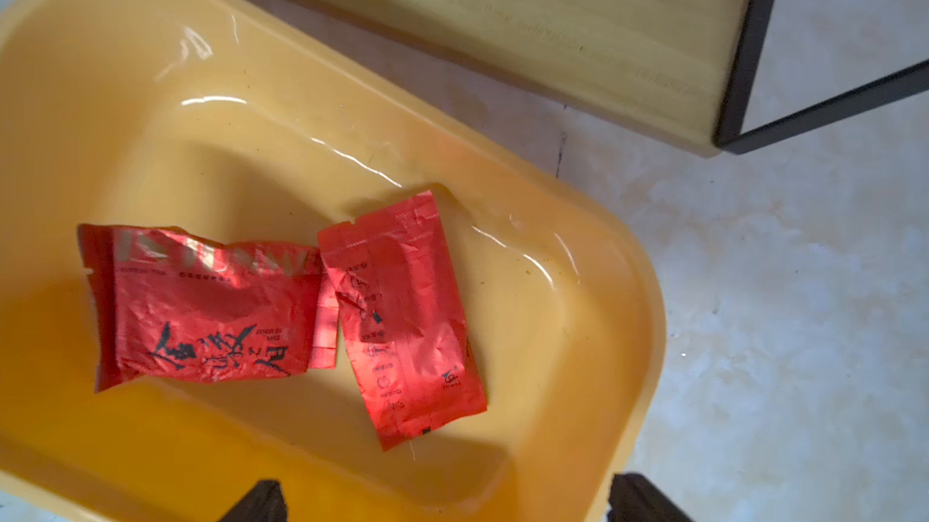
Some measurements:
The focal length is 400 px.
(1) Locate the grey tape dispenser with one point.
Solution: I can't see the grey tape dispenser here.
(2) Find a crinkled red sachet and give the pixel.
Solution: [210, 307]
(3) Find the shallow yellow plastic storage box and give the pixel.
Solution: [55, 115]
